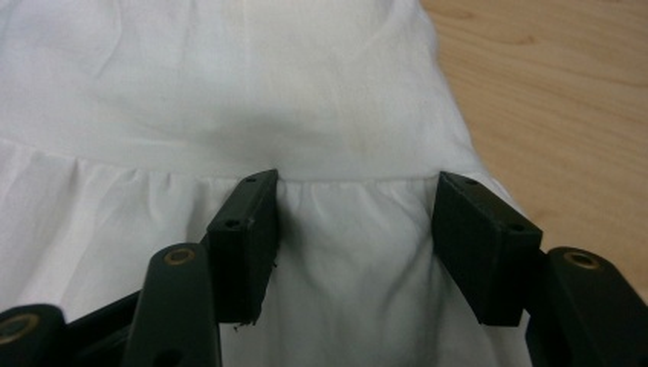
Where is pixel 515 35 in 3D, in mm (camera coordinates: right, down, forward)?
(98, -75, 168)

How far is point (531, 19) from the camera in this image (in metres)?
0.18

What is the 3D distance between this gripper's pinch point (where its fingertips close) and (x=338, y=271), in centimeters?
2.7

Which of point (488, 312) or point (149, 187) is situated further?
point (149, 187)

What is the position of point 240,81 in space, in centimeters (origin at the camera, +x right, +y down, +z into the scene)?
(-3.2, -3.9, 12.6)

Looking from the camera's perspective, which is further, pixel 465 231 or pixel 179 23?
pixel 179 23

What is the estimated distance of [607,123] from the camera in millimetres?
150

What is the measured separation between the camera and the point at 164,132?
0.382 ft

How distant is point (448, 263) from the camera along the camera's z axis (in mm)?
89

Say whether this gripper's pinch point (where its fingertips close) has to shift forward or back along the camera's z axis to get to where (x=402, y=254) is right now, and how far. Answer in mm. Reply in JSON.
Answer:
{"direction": "back", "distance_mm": 19}

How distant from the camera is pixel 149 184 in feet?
0.35

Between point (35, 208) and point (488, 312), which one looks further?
point (35, 208)

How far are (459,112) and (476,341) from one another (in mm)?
88

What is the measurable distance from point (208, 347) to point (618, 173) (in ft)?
0.56

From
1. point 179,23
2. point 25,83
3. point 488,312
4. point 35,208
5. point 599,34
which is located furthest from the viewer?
point 599,34

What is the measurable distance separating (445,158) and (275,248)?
0.07m

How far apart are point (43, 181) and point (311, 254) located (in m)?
0.09

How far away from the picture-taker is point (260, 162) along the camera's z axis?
11.5 centimetres

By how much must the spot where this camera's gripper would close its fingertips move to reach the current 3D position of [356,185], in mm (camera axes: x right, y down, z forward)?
(2, -6, -5)

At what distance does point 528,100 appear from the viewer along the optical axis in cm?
15.0

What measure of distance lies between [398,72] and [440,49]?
0.121ft

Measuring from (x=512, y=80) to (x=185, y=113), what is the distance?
145 millimetres

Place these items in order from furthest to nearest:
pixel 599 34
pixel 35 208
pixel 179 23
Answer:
pixel 599 34 → pixel 179 23 → pixel 35 208

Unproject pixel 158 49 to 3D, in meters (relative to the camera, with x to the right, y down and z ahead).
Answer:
(-0.067, -0.054, 0.134)

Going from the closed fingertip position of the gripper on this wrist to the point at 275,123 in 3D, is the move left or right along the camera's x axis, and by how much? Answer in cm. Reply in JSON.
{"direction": "left", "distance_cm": 2.6}

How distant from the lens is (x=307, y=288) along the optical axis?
0.09 metres

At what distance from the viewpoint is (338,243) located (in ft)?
0.31
